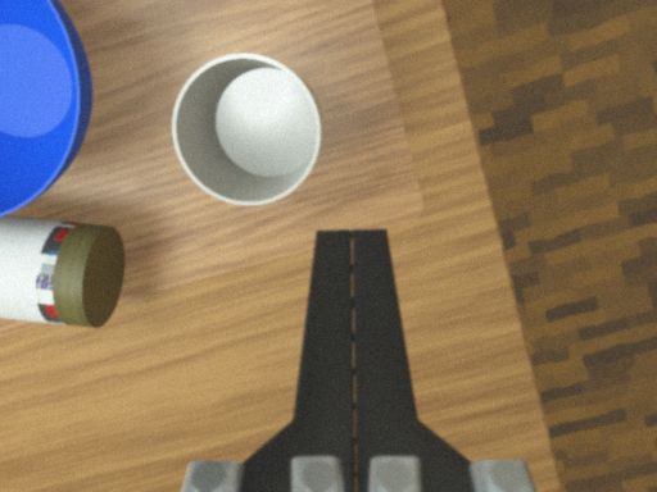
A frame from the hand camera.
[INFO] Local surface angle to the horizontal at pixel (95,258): 90°
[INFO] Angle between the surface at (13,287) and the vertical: 89°
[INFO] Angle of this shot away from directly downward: 16°
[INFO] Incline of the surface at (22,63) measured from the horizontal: 0°
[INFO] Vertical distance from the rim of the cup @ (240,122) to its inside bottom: 2.8 inches
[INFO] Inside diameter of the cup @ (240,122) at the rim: 2.4 inches
